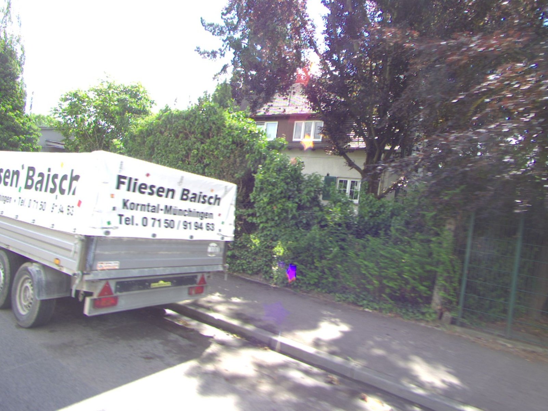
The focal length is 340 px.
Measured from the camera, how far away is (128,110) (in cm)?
988

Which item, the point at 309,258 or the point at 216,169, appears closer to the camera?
the point at 309,258

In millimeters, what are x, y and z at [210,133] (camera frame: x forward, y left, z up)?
(7792, 1442, 1570)

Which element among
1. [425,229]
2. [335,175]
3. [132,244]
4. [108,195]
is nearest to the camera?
[108,195]

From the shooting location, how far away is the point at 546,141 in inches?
145

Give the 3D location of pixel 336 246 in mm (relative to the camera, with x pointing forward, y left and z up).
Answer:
(5888, -1106, -701)

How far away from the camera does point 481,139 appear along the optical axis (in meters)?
3.76

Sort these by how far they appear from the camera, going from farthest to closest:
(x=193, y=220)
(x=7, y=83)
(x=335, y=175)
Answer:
(x=7, y=83), (x=335, y=175), (x=193, y=220)

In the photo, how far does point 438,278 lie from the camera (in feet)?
16.1

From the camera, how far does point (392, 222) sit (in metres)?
6.64

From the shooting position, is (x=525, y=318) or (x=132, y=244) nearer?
(x=132, y=244)

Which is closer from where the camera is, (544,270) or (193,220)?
(193,220)

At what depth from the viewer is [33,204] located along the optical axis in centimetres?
355

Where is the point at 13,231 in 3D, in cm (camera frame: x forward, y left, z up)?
(373, 280, -27)

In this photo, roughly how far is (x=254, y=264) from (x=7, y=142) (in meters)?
16.4

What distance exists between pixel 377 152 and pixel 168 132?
6.75 meters

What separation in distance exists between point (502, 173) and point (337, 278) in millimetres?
3089

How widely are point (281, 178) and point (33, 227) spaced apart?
157 inches

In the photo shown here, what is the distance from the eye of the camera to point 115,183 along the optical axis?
10.1 feet

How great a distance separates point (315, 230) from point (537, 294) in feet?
10.7

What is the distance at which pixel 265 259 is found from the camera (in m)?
6.57

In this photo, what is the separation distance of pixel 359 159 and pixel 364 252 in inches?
404

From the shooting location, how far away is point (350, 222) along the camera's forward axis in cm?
680
